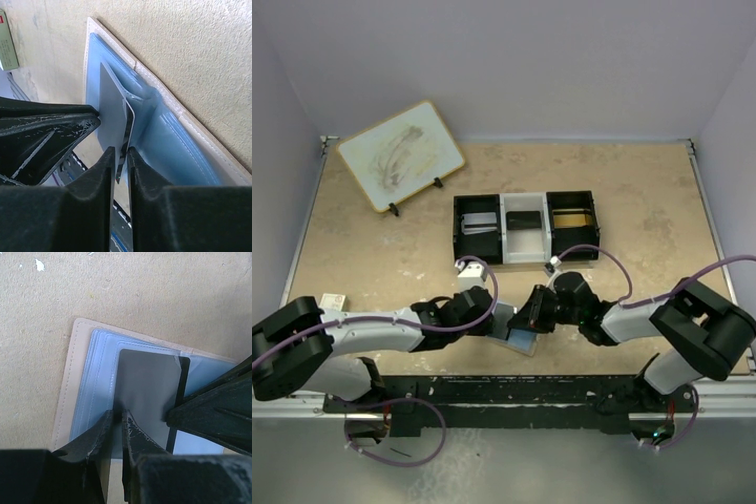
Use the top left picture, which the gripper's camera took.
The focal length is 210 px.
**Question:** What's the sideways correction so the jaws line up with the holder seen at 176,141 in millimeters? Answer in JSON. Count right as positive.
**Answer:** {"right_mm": 32}

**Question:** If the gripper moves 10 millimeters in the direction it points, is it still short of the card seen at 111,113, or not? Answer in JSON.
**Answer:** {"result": true}

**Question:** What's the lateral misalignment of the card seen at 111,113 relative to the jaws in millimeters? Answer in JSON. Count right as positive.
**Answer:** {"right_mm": -7}

